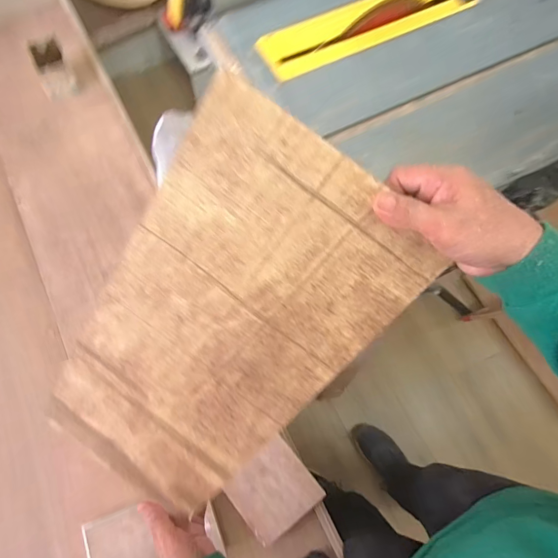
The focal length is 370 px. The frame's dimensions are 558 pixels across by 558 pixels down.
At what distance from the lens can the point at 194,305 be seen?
374 millimetres

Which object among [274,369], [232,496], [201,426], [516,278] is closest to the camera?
[516,278]

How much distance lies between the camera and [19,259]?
92.6 cm

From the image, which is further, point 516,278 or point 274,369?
point 274,369

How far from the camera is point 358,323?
1.146 feet

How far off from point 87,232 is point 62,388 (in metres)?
0.61

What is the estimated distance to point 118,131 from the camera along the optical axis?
3.550 feet

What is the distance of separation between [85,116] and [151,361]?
39.81 inches

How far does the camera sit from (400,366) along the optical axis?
1256 millimetres

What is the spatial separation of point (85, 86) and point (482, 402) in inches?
64.61

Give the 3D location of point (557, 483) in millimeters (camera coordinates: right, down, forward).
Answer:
(869, 651, 1224)

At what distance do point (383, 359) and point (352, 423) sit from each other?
0.23 meters

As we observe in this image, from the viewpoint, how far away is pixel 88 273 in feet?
2.94

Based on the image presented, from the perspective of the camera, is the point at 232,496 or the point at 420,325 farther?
the point at 420,325

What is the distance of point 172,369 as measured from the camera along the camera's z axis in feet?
1.32

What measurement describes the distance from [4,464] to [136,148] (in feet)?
2.93

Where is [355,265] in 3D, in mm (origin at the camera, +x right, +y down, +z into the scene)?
(65, -10, 333)

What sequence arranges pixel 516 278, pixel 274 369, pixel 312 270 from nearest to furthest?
1. pixel 516 278
2. pixel 312 270
3. pixel 274 369

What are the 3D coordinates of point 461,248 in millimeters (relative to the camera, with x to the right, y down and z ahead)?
(128, -20, 278)

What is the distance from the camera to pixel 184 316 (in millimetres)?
380

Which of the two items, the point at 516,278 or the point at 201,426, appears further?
the point at 201,426

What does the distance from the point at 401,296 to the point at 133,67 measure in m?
1.96

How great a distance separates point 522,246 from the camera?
273 millimetres
